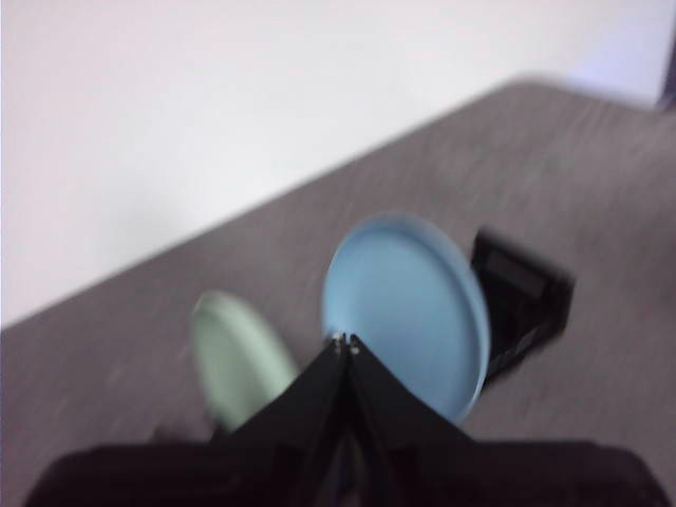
**Which is nearer to us in this shot, point <342, 36> or the blue plate at <407, 311>?**
blue plate at <407, 311>

**Where along the depth axis is point <528, 176>, counting from the camera (cm)? Roughly is fine. Leave out the unit.**
74

**Is point <254, 162> set back farther from the camera than point <637, 196>?**
yes

**In this image, which is closer: point <533, 37> or point <212, 39>?**
point <212, 39>

**the depth at point <14, 20> (cm)? Roughly is fine. Leave out the unit.**
54

